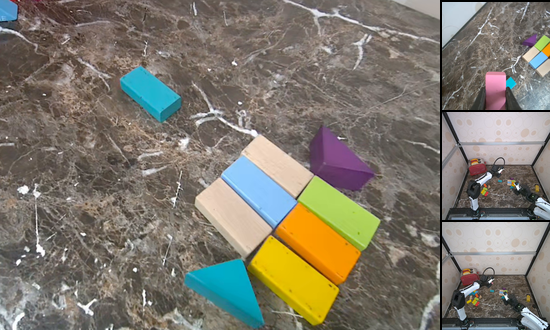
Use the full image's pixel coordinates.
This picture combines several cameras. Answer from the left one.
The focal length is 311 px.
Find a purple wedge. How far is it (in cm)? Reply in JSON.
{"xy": [337, 162], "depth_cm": 25.9}
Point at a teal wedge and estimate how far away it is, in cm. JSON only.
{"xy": [225, 290], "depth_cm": 20.6}
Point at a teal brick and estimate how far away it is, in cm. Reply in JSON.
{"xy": [150, 94], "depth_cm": 30.7}
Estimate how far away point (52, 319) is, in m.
0.22
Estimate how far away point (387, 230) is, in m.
0.26
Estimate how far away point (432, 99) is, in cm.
33.7
